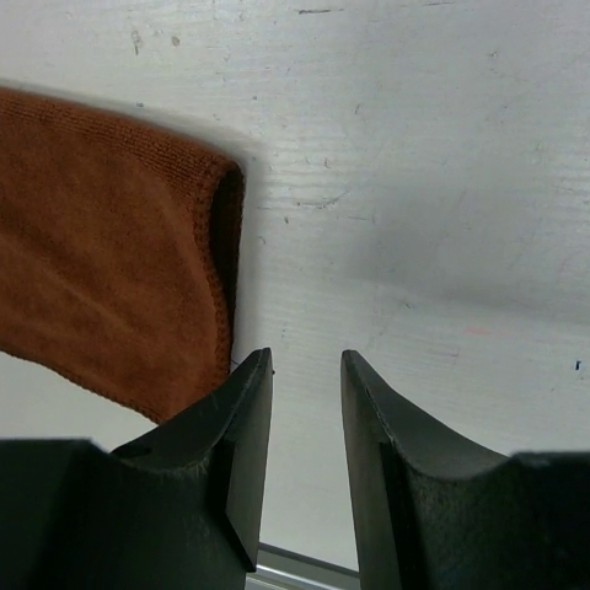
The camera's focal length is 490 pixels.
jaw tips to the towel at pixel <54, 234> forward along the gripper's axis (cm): 7.5
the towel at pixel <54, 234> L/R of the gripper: left
